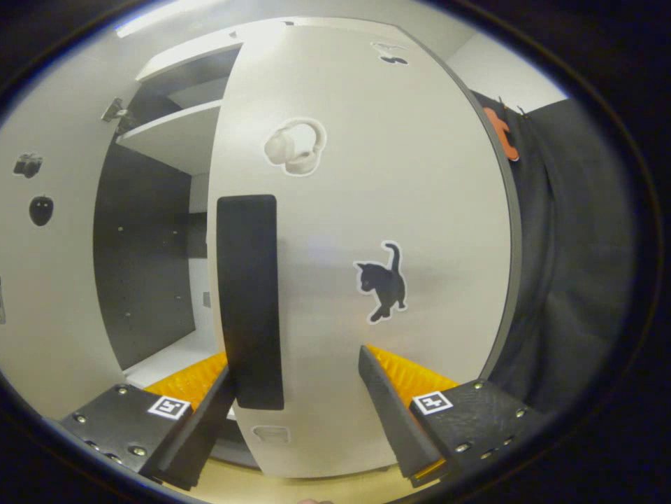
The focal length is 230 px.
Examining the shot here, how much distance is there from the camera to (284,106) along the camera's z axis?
135 millimetres

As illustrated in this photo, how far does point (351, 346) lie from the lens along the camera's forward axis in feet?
0.47

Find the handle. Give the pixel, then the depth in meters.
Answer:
[248,301], 0.105 meters

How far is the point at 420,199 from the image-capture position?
14.8cm

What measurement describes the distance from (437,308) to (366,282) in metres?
0.06

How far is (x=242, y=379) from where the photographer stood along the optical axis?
0.10 m

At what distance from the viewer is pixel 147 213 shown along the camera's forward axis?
286mm

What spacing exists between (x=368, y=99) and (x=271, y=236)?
0.15 metres

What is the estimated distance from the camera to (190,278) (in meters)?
0.43

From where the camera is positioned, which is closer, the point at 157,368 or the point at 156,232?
the point at 157,368

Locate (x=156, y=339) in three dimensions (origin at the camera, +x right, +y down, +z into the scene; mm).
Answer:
(-327, 190, 289)

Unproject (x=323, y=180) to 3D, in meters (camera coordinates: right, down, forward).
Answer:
(-0.007, -0.053, 0.140)

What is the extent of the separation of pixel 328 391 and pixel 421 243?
14.3cm

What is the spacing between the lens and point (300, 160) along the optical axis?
5.41 inches

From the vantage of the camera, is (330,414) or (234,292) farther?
(330,414)

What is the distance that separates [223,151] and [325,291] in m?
0.13

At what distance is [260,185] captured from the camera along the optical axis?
0.441 ft

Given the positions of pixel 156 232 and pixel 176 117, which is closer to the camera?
pixel 176 117
